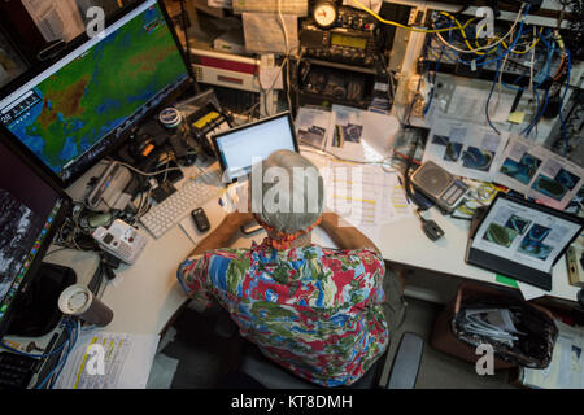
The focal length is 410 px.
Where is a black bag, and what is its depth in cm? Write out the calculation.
Pixel: (523, 322)
Edges: (457, 308), (553, 348)
Size in the image = sqrt((553 - 457)**2 + (348 - 308)**2) = 104 px
Actual size ~ 33.9 cm
Depth = focal length * actual size / size in the image = 410 * 33.9 / 104 = 133.6 cm
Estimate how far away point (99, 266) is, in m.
1.141
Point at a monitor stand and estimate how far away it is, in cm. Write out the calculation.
Pixel: (40, 302)
Edges: (21, 336), (61, 266)
Size in the image = sqrt((61 - 21)**2 + (336 - 266)**2) = 81 px
Actual size ~ 20.9 cm
Depth = focal length * actual size / size in the image = 410 * 20.9 / 81 = 105.8 cm
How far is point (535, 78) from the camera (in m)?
1.227
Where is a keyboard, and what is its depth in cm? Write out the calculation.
Pixel: (182, 202)
Edges: (147, 228), (219, 175)
Size in the image = sqrt((219 - 147)**2 + (228 - 175)**2) = 89 px
Actual size ~ 28.3 cm
Depth = focal length * actual size / size in the image = 410 * 28.3 / 89 = 130.4 cm
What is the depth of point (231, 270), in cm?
93.5
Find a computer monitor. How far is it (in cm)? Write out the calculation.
Pixel: (253, 144)
Edges: (219, 160), (292, 125)
Size in the image = sqrt((292 - 219)**2 + (160 - 125)**2) = 81 px
Actual size ~ 25.1 cm
Depth = focal length * actual size / size in the image = 410 * 25.1 / 81 = 127.0 cm
